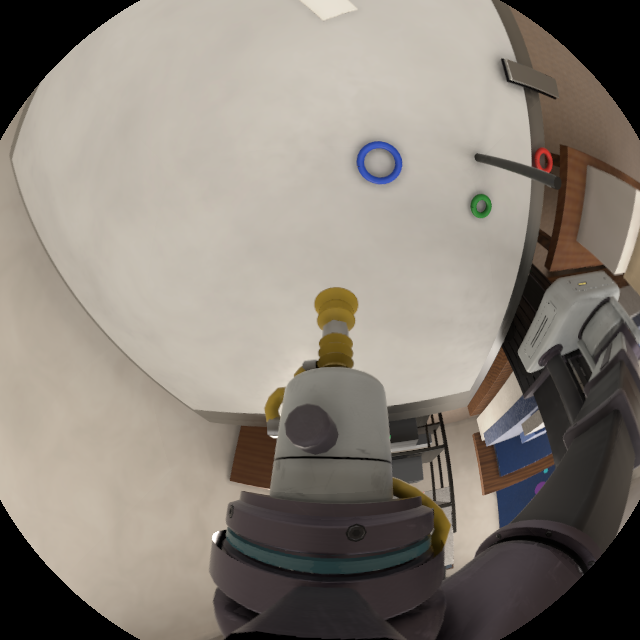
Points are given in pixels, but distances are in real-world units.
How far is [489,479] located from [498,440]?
21.18 inches

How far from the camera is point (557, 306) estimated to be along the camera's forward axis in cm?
28.8

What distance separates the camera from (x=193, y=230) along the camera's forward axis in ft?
1.188

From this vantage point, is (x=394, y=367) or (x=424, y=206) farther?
(x=394, y=367)

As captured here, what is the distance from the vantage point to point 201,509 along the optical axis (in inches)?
38.65

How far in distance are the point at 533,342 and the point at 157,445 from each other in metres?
1.733

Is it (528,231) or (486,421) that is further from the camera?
(486,421)

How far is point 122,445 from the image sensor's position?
67.9cm

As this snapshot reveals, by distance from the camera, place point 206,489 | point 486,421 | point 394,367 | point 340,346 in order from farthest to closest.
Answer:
point 486,421, point 206,489, point 394,367, point 340,346

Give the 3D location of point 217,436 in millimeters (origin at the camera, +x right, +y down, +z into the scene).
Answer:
(-793, 901, 1422)

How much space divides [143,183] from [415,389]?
3.227ft

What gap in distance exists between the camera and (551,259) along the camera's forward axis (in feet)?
1.942

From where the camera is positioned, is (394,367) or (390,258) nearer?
(390,258)

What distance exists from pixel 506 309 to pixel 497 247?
21.0 cm

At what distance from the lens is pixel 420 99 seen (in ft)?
0.606

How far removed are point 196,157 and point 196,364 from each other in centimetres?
66.5

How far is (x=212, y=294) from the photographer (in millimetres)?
475

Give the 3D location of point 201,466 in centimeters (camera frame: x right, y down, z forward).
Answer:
(-83.4, 103.1, 116.2)

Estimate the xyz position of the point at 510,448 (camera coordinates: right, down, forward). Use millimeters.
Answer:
(2340, 1579, 1663)

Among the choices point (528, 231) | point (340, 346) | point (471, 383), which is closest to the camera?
point (340, 346)

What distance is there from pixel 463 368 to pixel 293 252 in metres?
0.657

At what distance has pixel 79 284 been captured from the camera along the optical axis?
458mm

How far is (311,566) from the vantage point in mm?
23
